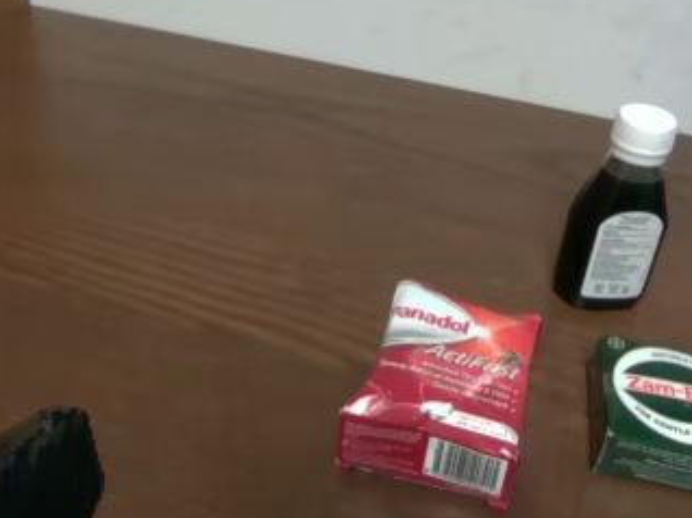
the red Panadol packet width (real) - 60 mm
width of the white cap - 29 mm
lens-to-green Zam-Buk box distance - 288 mm
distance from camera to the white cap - 335 mm
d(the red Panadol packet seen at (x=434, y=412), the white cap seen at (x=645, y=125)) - 168 mm
